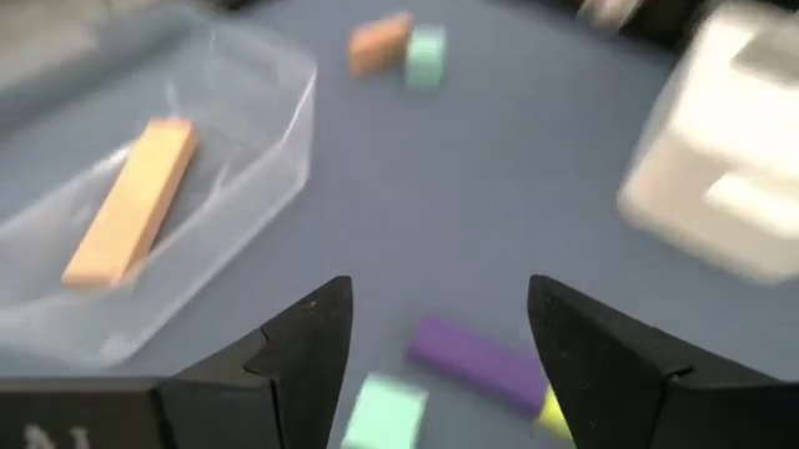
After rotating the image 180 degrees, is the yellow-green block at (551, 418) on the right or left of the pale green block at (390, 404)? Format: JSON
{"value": "left"}
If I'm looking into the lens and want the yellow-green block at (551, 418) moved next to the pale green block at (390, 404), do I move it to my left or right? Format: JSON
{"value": "right"}
